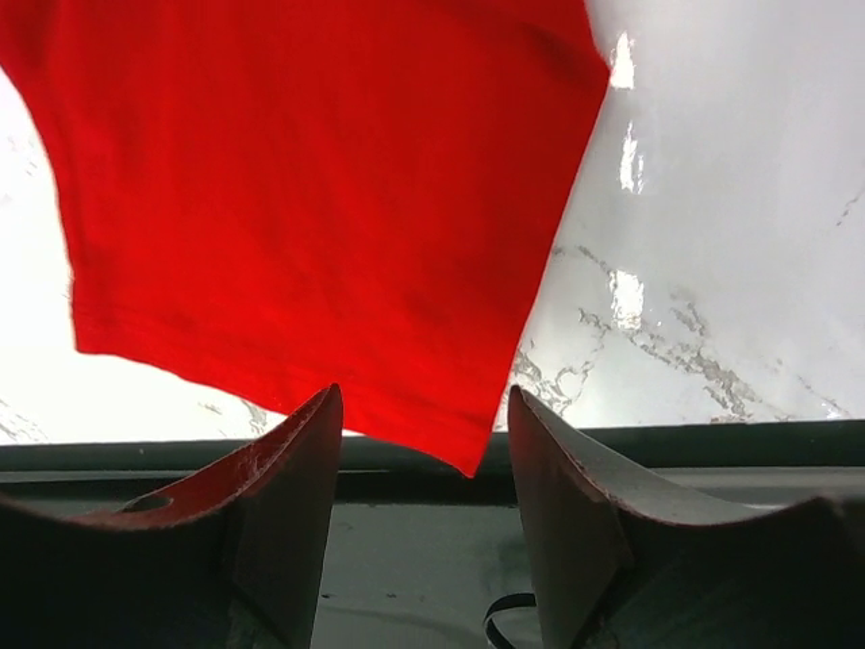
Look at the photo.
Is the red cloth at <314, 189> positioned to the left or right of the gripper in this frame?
I'm going with left.
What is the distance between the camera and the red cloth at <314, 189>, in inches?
Somewhere near 6.5 inches.
